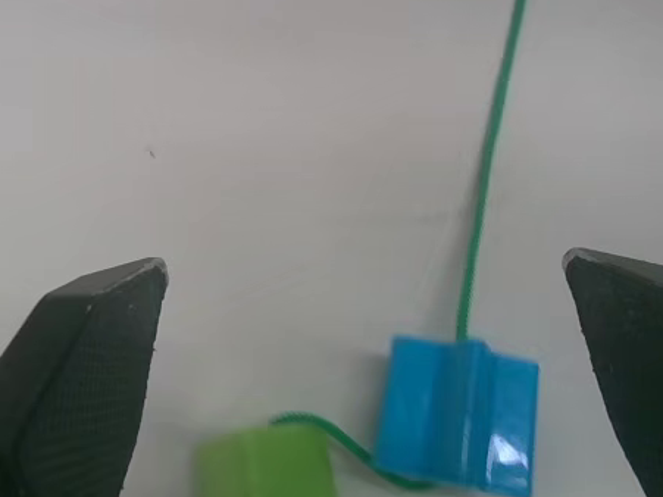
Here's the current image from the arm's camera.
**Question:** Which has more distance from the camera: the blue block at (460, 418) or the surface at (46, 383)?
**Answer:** The blue block at (460, 418).

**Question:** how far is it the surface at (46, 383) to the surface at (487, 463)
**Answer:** Around 0.082 m.

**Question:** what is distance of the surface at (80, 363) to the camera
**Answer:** Around 0.067 m.

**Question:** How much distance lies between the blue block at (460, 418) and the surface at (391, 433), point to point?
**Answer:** Around 0.014 m.

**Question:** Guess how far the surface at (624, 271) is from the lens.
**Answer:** Around 0.086 m.

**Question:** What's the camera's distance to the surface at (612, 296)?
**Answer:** Around 0.088 m.

